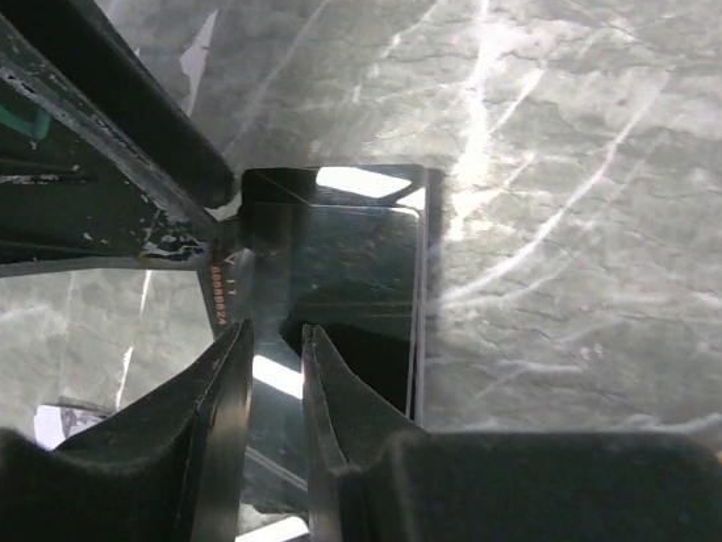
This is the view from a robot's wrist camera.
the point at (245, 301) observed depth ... 16.4cm
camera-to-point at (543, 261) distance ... 13.9cm
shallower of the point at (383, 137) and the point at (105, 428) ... The point at (105, 428)
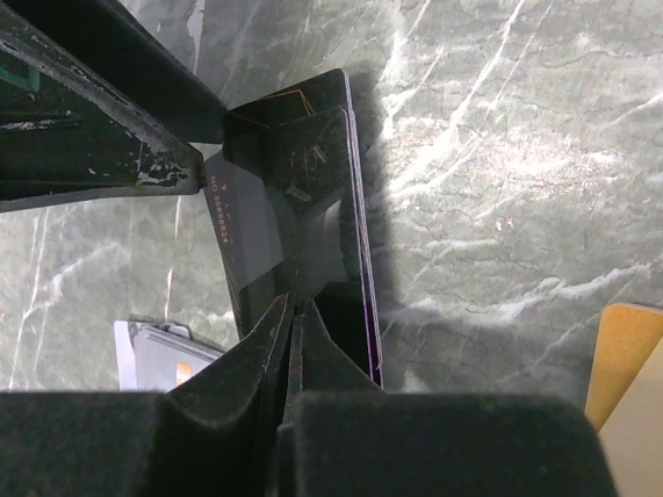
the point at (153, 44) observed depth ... 16.3cm
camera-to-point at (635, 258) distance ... 10.7cm
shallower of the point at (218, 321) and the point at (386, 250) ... The point at (386, 250)
